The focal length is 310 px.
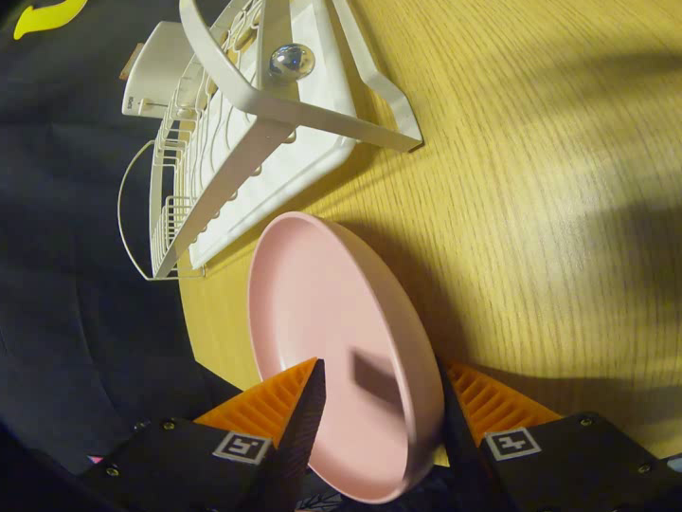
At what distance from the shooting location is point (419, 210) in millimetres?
141

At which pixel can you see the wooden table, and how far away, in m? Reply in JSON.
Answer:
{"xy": [570, 199], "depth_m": 0.087}

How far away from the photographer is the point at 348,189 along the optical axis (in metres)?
0.18

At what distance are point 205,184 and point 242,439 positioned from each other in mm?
360

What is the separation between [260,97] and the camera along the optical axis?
0.08 meters

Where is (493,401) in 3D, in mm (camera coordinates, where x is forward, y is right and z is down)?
(90, 52, 61)

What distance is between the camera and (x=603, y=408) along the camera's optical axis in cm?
7.1

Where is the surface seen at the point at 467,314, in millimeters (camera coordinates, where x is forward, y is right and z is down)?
(122, 53, 29)

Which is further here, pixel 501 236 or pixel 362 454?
pixel 362 454

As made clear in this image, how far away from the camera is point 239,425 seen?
0.287 feet

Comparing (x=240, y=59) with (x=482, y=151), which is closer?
(x=482, y=151)

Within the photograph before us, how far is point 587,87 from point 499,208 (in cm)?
7.0

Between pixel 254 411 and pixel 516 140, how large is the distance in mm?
156

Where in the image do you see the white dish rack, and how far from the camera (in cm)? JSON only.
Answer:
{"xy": [258, 123], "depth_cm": 9.3}

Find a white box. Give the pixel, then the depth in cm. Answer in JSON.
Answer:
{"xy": [155, 66], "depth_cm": 32.1}

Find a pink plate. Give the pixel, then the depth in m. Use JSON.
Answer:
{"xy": [324, 332], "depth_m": 0.193}

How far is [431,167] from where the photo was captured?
13.4 centimetres

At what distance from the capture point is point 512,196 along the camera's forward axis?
105 millimetres

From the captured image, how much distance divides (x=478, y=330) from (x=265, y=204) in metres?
0.16

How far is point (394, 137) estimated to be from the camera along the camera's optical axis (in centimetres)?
12.7

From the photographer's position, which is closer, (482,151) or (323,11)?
(482,151)
